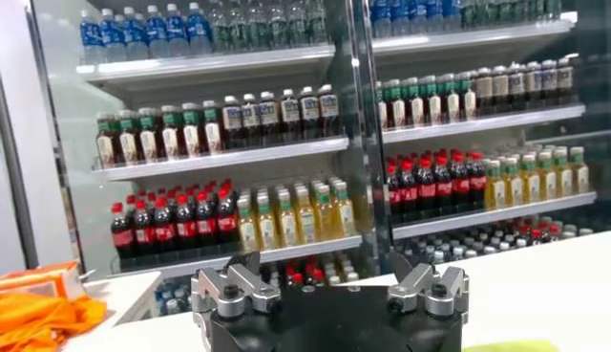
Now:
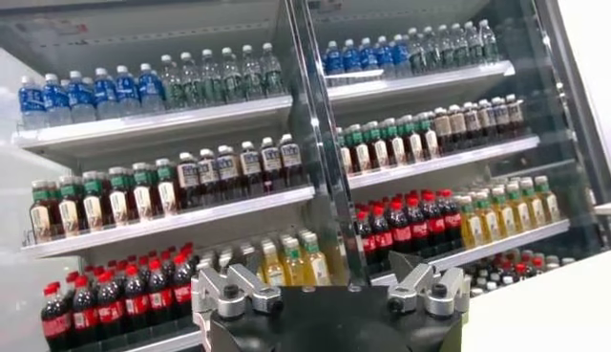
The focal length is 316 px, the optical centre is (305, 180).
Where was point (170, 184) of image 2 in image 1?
[216, 125]
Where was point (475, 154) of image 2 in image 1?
[513, 119]
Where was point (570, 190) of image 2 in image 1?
[605, 164]
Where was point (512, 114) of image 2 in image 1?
[561, 79]
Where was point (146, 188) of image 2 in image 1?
[194, 128]
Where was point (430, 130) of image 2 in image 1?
[470, 91]
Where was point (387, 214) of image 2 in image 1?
[414, 170]
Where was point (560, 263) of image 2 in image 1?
[577, 233]
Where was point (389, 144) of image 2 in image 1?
[426, 102]
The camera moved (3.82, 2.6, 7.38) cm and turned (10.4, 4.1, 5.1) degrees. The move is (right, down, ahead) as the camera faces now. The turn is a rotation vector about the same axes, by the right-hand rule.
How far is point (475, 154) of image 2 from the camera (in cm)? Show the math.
In image 1: (513, 119)
Lens distortion: small
With the camera's turn undone = (513, 119) rotated by (-10.4, -4.1, -5.1) degrees = (475, 162)
Shift in y = 162 − 154 = 8 px, too small to triangulate
Depth by eye ≈ 122.6 cm
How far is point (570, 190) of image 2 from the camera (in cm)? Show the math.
In image 1: (605, 164)
Lens distortion: small
With the camera's turn undone = (605, 164) rotated by (-10.4, -4.1, -5.1) degrees = (565, 197)
Shift in y = 197 − 190 = 7 px, too small to triangulate
Depth by eye ≈ 122.8 cm
